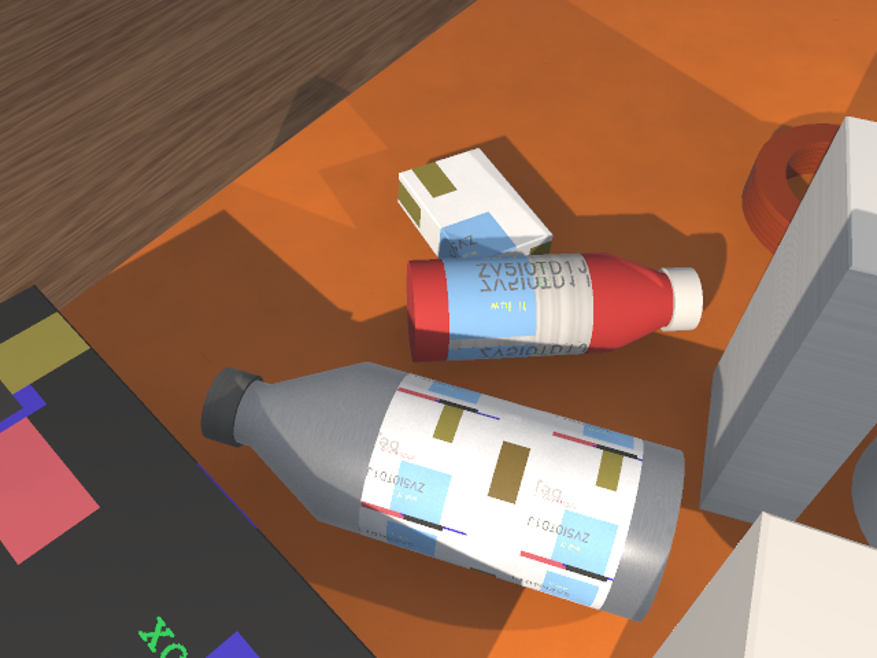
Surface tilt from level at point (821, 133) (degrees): 0
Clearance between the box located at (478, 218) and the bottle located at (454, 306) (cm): 0.5
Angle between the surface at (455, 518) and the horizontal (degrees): 57
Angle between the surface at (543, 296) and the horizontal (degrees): 30
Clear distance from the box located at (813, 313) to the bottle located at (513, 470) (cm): 2.1
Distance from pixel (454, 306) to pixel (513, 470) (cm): 9.6
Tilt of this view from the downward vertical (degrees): 39
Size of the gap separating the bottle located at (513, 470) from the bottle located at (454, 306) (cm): 2.5
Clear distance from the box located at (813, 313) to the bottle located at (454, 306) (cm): 1.7
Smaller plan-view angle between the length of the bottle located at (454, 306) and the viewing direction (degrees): 81
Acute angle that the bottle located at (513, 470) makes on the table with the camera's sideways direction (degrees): 17
